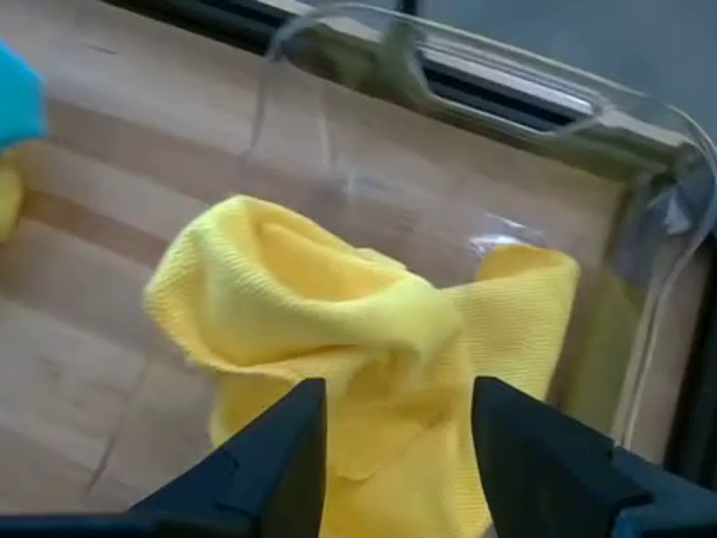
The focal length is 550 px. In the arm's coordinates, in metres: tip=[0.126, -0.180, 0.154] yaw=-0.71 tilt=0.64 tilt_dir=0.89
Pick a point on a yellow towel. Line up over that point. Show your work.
Yellow towel: at (346, 364)
Going straight down, the gripper lands at: (384, 438)
Gap right in the picture ≈ -0.015 m
Gap up in the picture ≈ 0.022 m
Picture right, in the arm's axes = (cos(yaw), sin(yaw)) = (cos(-0.71), sin(-0.71)) = (0.758, -0.652)
Picture up, in the arm's axes = (-sin(yaw), cos(yaw)) = (0.652, 0.758)
Move = gap right · picture right + gap up · picture up = -0.015 · (0.758, -0.652) + 0.022 · (0.652, 0.758) = (0.003, 0.026) m
New position = tip + move = (0.126, -0.180) + (0.003, 0.026) = (0.129, -0.154) m
Length of the move = √(0.003² + 0.026²) = 0.026 m
Lined up before moving (within 0.02 m)? 0.026 ≥ 0.02, so no
